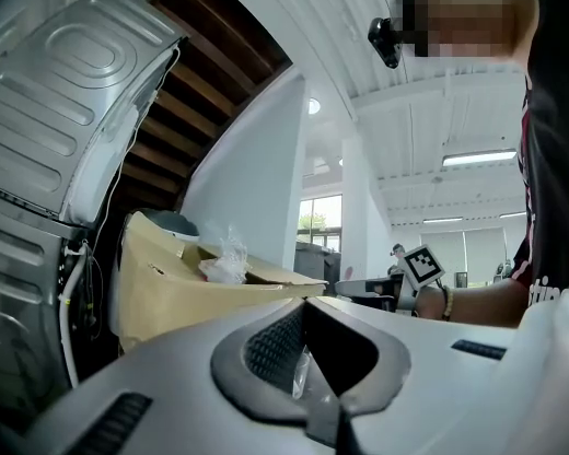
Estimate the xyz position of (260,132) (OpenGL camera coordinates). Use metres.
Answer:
(-0.208, 0.791, -1.263)

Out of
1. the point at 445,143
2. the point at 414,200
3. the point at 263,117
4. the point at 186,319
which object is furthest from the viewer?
the point at 414,200

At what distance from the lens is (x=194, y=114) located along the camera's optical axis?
4.068ft

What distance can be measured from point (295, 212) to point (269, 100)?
50.94 inches

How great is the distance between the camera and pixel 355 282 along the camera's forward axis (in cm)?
27.0

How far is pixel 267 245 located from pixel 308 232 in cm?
299.5

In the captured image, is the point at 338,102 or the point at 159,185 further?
the point at 159,185

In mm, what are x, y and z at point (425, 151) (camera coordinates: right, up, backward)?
(2119, 1150, -1853)

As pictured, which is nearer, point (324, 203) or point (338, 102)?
point (338, 102)

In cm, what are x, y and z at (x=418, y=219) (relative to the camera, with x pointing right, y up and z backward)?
(362.6, 19.2, -367.1)

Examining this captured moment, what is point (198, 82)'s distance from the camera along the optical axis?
102.9 centimetres

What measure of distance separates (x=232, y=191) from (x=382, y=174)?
9.088 ft

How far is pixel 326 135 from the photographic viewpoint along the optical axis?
2106mm

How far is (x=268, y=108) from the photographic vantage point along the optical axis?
132.7 centimetres

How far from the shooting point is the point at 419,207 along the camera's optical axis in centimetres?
366.1

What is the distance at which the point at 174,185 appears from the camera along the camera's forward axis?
5.718ft

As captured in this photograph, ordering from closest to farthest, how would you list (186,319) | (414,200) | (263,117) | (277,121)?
(186,319), (277,121), (263,117), (414,200)

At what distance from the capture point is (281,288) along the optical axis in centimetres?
41.2

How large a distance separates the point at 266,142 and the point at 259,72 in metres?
0.722

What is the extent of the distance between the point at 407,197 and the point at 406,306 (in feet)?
13.939

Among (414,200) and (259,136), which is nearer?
(259,136)

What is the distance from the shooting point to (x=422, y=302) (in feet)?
0.648

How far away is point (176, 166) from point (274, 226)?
1.448 meters
